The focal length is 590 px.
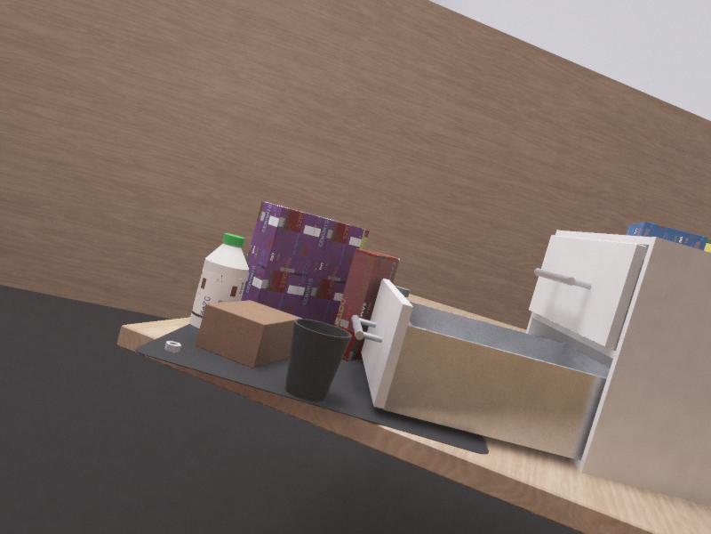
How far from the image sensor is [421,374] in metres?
0.675

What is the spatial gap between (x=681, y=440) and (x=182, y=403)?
214.5 centimetres

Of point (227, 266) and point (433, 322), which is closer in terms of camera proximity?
point (227, 266)

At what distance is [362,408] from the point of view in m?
0.691

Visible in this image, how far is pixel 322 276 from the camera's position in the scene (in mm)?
965

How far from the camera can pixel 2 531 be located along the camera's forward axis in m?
1.400

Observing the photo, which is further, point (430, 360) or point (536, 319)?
point (536, 319)

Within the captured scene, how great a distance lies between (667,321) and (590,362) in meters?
0.190

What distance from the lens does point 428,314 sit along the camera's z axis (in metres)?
0.922

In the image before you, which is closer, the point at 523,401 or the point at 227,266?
the point at 523,401

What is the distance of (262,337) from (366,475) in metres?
1.716

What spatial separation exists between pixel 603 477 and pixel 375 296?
0.402m

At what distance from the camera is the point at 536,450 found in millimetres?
718

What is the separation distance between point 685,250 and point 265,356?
0.509 m

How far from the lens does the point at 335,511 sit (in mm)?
1937

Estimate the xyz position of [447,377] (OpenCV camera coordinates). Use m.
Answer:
(0.105, 0.127, 0.677)

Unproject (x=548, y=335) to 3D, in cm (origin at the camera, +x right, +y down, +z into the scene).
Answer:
(31.0, 10.9, 94.9)

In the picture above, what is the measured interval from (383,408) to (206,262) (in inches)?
13.65

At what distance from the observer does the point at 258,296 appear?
894 mm

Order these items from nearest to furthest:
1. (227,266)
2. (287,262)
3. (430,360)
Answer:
(430,360) → (227,266) → (287,262)

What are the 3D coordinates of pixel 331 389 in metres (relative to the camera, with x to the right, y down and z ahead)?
(-0.030, 0.151, 0.731)

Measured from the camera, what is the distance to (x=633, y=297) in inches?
26.39

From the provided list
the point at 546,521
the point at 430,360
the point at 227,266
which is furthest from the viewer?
the point at 546,521
